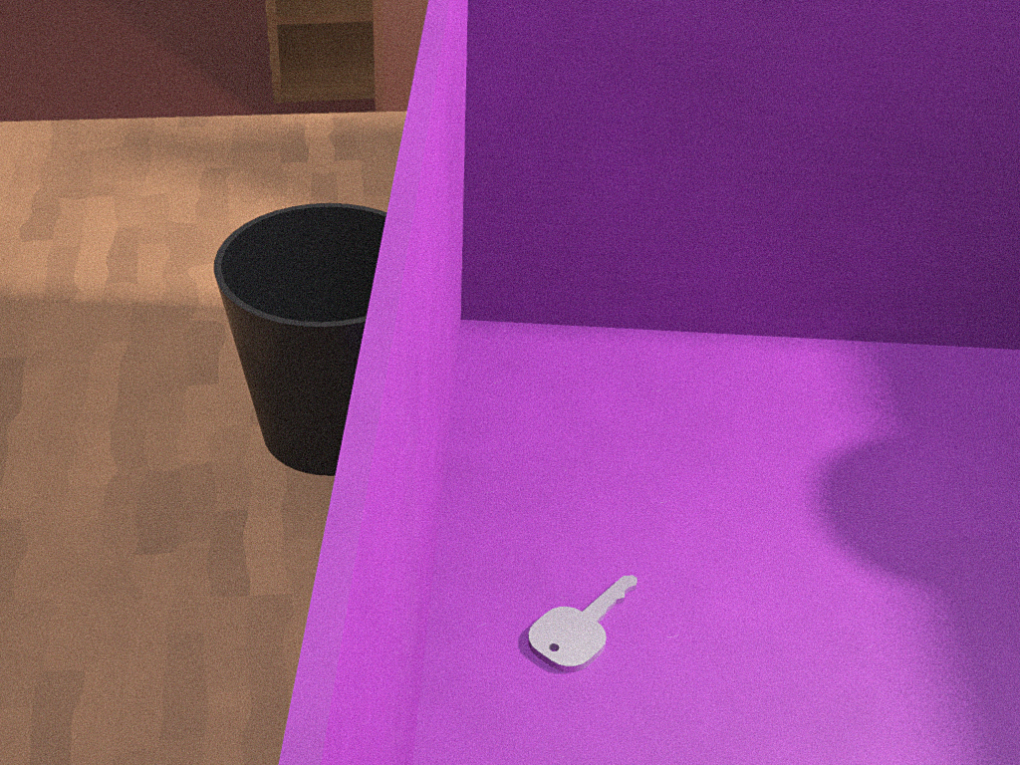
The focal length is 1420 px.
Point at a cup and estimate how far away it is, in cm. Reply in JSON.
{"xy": [294, 356], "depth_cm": 56.1}
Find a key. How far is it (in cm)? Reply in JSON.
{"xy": [576, 631], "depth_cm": 54.1}
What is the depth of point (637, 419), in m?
0.645
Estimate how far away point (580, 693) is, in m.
0.522
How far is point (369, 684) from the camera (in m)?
0.315
